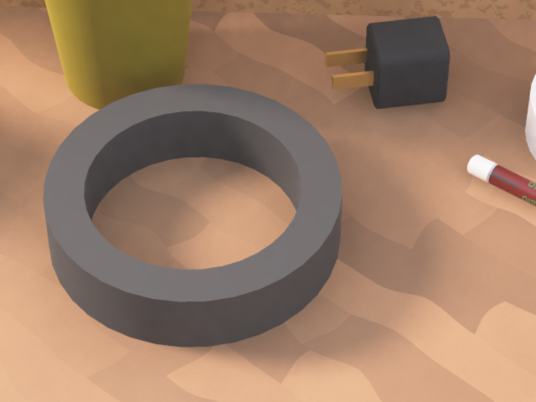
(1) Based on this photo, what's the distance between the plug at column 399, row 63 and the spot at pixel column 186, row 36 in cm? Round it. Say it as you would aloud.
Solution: Eight centimetres
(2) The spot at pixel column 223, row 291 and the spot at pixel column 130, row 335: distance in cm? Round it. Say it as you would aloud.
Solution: Four centimetres
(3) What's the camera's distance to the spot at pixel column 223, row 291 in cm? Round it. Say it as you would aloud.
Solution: Sixty-four centimetres
